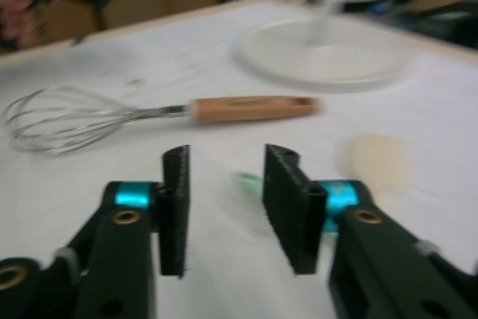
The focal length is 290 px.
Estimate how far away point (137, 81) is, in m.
0.34
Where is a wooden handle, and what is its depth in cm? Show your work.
Position in the image: (247, 108)
Edge pixels: (193, 110), (316, 105)
Size in the image = √((316 − 193)² + (110 − 105)²) = 123 px
Actual size ≈ 11.4 cm
Depth = focal length × actual size ÷ size in the image = 290 × 11.4 ÷ 123 = 26.9 cm
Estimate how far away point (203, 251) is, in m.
0.17
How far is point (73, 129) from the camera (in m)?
0.28
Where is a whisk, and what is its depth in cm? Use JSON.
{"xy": [61, 117], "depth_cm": 29.2}
